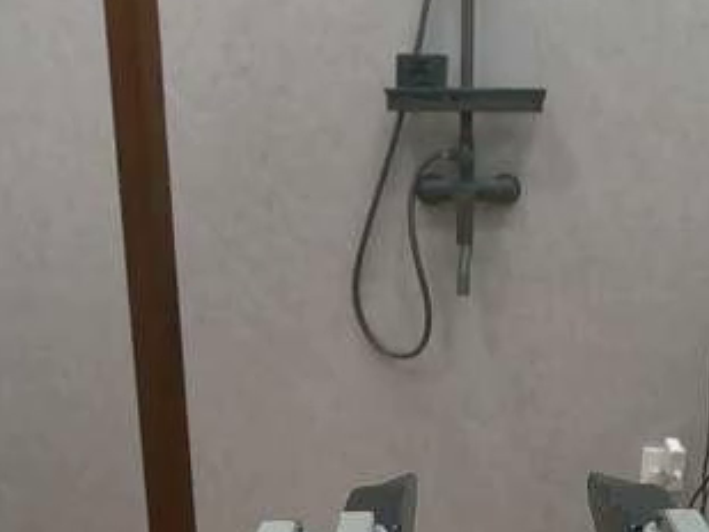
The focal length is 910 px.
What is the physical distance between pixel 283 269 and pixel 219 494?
49.6 centimetres

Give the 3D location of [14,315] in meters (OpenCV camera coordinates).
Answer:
(-0.676, 0.102, 1.900)

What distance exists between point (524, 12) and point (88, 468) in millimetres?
1266

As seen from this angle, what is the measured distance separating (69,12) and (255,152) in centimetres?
43.1

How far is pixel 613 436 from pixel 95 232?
3.589 ft

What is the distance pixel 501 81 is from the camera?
164.8 cm

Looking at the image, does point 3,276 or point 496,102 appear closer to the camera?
point 496,102

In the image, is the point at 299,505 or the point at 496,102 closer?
the point at 496,102

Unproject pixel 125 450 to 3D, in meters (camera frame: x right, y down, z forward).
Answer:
(-0.460, 0.378, 1.886)

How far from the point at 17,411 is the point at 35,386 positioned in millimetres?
71

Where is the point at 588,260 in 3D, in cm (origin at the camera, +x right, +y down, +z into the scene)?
(44.5, -1.1, 167.3)

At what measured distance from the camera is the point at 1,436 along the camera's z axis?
1954mm

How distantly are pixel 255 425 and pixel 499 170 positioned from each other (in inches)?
27.76

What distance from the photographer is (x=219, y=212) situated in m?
1.785

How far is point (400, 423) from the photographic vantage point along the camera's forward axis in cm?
179.2

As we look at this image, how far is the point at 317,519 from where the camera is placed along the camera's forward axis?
1850 millimetres

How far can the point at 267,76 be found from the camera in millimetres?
1724

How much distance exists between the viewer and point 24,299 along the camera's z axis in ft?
6.200

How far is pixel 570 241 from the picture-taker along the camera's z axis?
167.4 centimetres

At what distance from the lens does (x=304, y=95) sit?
5.633 ft
